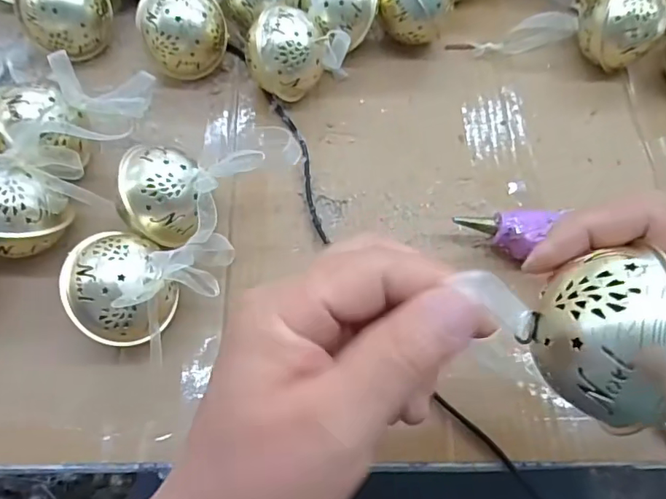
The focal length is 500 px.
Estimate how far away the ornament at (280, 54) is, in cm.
34.2
